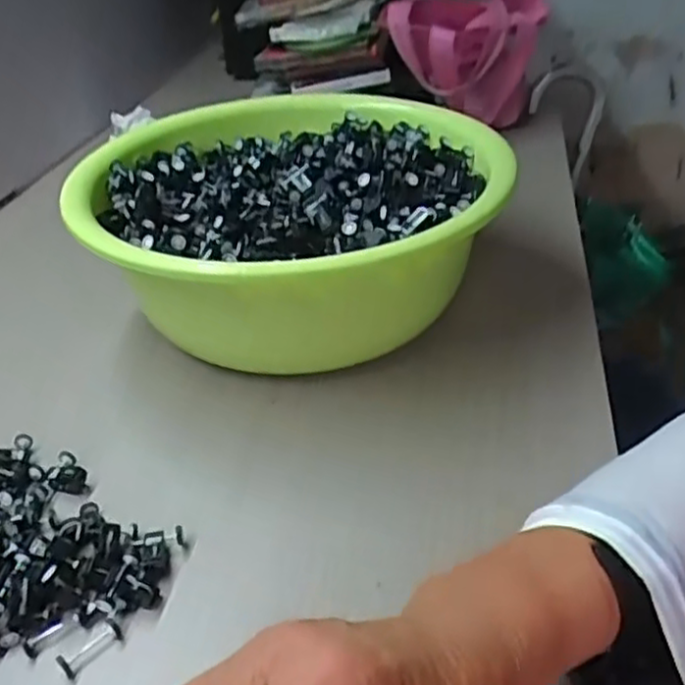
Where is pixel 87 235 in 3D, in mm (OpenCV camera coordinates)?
(-162, -68, 454)

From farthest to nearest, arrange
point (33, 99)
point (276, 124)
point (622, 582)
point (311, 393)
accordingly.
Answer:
point (33, 99) > point (276, 124) > point (311, 393) > point (622, 582)

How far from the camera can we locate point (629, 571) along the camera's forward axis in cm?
27.7

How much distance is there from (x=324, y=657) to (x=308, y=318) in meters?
0.272

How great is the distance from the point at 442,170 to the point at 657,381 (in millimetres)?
736

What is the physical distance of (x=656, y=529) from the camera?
11.73 inches

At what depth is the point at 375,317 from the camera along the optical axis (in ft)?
1.546

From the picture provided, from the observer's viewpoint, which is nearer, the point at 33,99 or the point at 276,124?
the point at 276,124

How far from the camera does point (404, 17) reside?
0.876 meters

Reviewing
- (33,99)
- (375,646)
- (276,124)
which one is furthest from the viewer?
(33,99)

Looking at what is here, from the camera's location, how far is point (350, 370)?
504 mm

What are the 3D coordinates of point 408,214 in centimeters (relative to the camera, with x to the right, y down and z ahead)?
(4.6, -8.8, 49.3)

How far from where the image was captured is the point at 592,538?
287 mm

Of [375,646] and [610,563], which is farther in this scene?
[610,563]

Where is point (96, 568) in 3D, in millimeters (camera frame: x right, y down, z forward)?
(-127, 117, 369)

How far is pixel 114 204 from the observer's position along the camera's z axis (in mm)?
522

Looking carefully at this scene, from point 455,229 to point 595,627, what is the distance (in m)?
0.251

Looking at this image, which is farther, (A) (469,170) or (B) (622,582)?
(A) (469,170)

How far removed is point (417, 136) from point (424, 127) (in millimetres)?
61

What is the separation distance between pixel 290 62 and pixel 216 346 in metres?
0.614

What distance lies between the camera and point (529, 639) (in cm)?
24.5

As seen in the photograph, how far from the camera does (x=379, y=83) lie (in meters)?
1.015

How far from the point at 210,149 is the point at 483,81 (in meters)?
0.578
